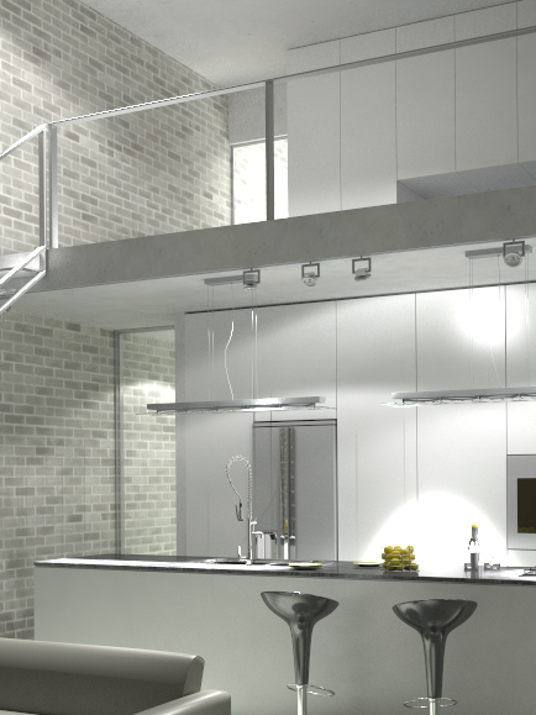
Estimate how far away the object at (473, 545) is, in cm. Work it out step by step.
Edges: (473, 524), (473, 572)
Physical size ~ 30.3 cm
Size in pixels = 572 - 524 = 48 px
Focal length ~ 1100 px
Distance from the camera = focal length * physical size / size in pixels = 1100 * 30.3 / 48 = 694.4 cm
